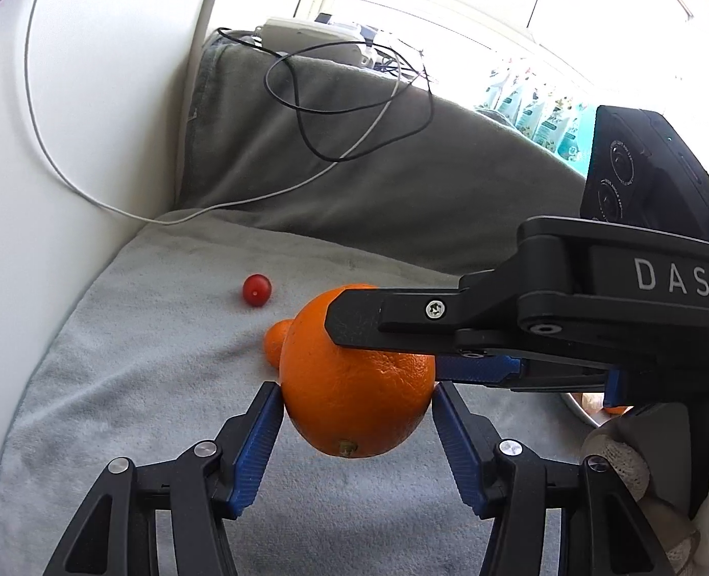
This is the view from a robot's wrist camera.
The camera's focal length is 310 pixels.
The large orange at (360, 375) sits 10 cm from the camera.
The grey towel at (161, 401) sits 16 cm from the camera.
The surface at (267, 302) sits 25 cm from the camera.
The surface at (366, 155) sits 33 cm from the camera.
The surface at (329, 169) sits 34 cm from the camera.
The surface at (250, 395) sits 18 cm from the camera.
